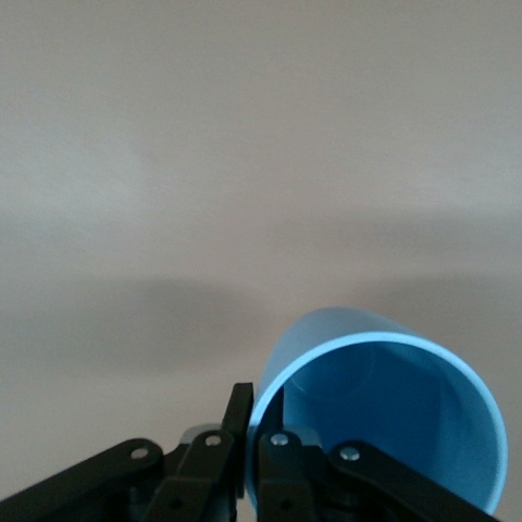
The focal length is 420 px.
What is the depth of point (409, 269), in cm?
34.5
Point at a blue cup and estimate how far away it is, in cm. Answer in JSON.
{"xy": [360, 377], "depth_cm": 25.5}
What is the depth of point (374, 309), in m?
0.348
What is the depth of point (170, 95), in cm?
31.6
